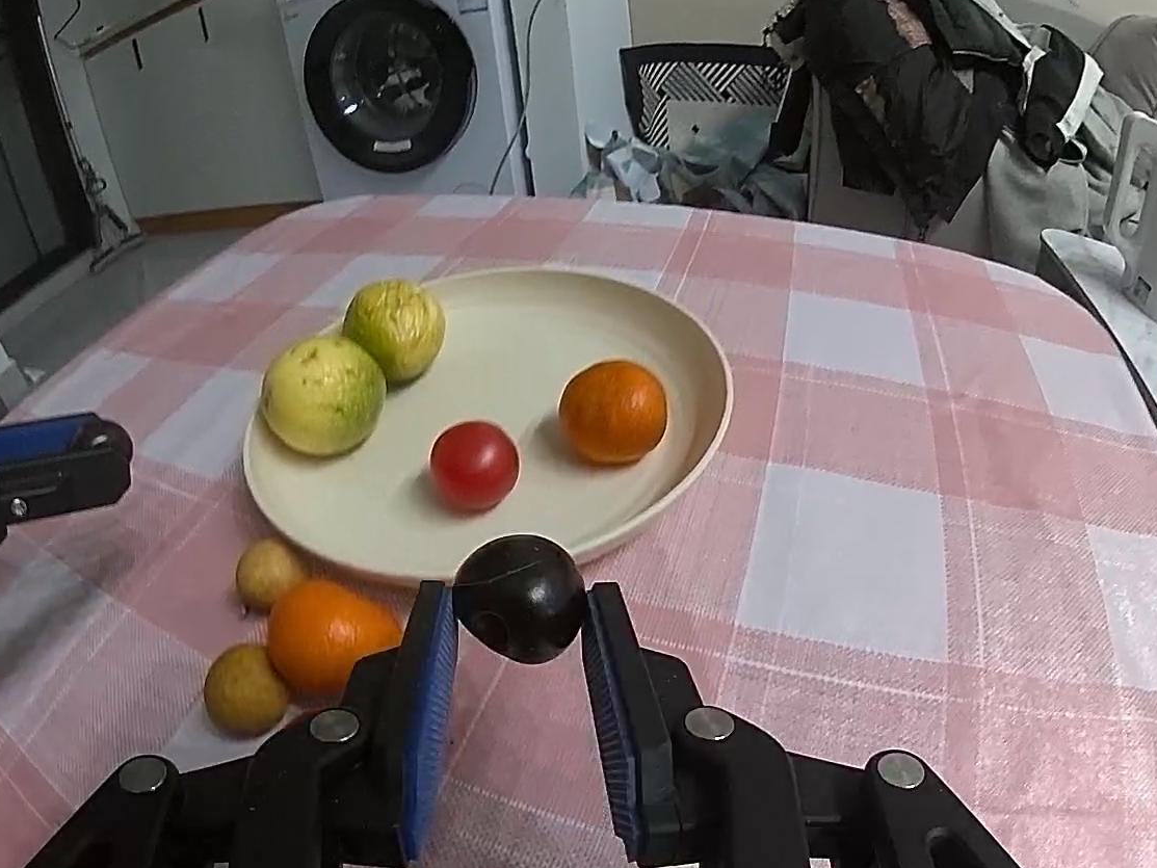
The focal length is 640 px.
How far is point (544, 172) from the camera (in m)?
1.43
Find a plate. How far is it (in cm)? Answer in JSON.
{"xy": [368, 511], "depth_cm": 24.0}
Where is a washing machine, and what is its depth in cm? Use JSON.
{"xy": [396, 15], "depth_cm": 120.0}
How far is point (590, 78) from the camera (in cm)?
136.4
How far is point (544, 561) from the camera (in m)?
0.11
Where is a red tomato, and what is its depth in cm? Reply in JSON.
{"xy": [472, 459], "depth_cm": 22.1}
